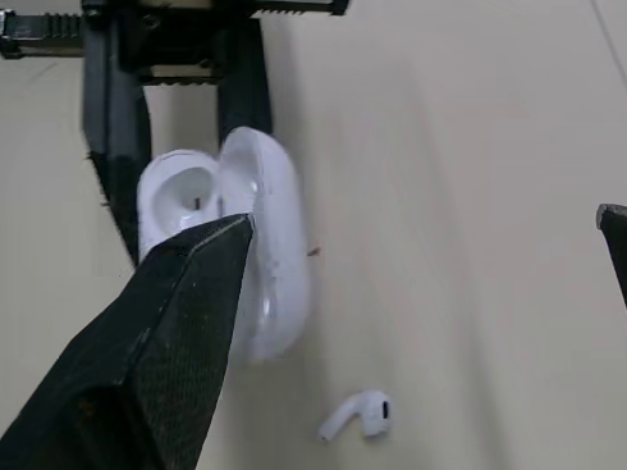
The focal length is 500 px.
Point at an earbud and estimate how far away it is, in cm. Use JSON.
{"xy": [373, 413], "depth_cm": 20.9}
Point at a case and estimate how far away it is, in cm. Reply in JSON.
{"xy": [252, 252], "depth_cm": 10.3}
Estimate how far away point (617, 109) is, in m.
0.342
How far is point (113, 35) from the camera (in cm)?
13.6
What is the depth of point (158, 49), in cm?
14.6
